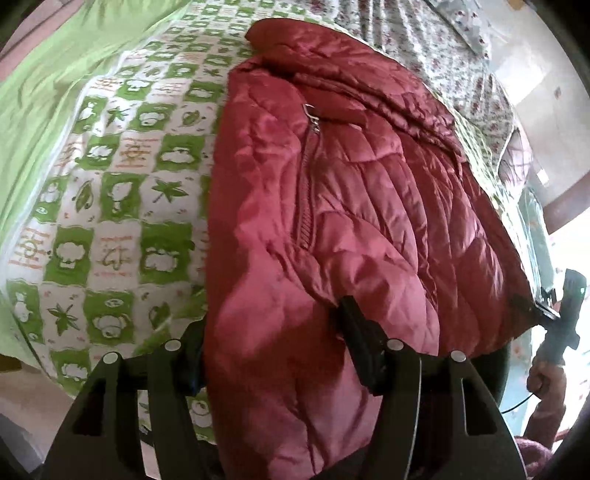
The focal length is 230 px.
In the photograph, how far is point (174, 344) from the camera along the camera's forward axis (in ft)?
0.23

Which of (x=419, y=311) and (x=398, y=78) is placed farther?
(x=398, y=78)

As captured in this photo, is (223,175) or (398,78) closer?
(223,175)

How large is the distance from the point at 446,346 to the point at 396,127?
0.30m

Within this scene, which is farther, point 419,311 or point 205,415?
point 419,311

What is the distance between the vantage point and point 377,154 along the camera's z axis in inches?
8.43

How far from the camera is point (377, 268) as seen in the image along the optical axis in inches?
5.45

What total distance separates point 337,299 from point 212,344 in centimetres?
6.8

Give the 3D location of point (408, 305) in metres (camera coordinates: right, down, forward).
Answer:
(0.086, 0.044, 0.135)

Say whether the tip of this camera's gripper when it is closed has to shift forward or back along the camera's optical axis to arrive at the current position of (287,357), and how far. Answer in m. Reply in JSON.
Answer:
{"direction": "back", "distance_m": 0.045}

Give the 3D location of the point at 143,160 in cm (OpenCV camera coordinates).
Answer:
(-11.2, -6.5, 14.8)

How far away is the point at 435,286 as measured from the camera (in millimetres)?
202

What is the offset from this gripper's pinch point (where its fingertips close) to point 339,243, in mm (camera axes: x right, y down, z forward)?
(34, -33, 6)

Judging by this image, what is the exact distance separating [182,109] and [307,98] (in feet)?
0.43

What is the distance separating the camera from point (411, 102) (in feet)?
0.84

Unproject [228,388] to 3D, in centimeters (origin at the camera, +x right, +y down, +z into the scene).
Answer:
(-2.1, 5.6, 7.2)

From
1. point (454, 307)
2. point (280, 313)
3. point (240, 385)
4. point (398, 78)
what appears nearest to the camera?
point (240, 385)

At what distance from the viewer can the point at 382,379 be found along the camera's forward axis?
6.1 cm

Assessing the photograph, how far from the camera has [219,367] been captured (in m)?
0.07

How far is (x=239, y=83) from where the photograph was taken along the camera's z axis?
0.18 meters

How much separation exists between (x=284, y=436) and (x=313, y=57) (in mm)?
331

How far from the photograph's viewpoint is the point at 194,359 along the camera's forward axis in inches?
2.72

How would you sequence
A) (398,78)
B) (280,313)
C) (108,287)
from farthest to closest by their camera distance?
(398,78) → (108,287) → (280,313)

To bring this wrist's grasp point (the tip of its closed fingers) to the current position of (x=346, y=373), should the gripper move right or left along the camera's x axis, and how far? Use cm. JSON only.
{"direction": "right", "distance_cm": 2.9}

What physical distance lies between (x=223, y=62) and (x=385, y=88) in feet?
0.73

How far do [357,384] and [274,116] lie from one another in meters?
0.20

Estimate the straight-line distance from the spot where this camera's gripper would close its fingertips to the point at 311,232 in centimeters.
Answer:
4.3
